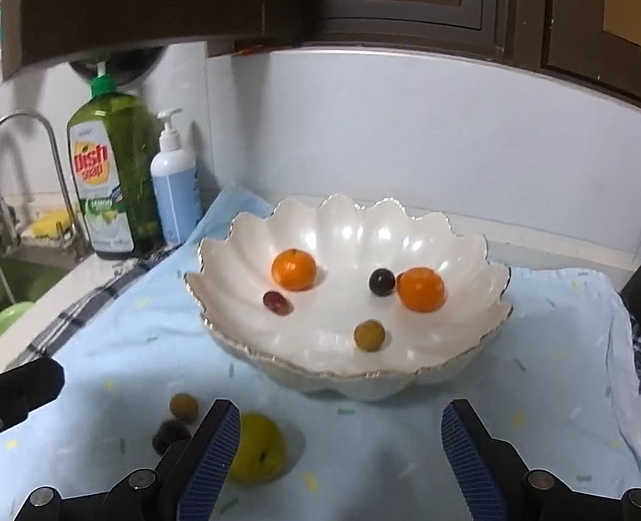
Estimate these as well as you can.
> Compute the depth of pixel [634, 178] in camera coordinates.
around 33.3 cm
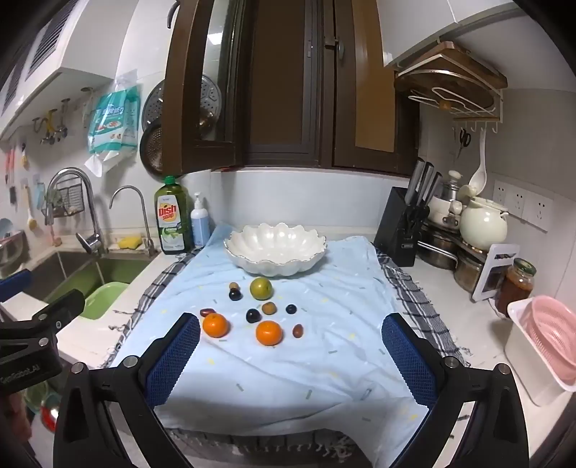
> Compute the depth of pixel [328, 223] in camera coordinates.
around 76.8 cm
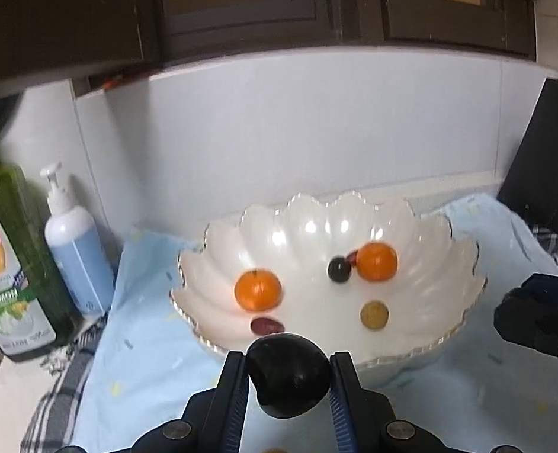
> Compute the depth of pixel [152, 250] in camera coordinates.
around 41.7 cm
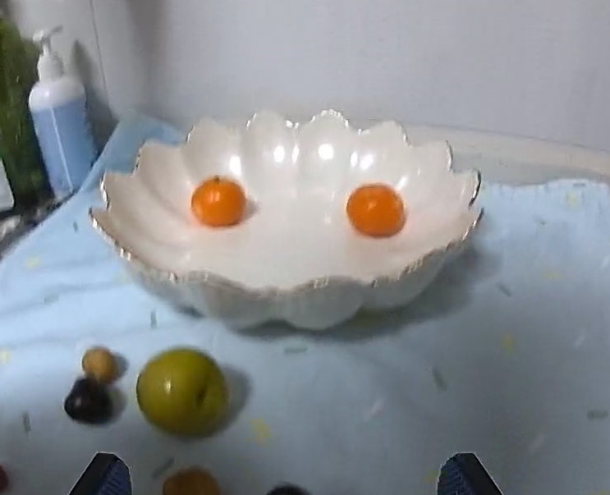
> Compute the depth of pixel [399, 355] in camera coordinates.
around 30.3 cm
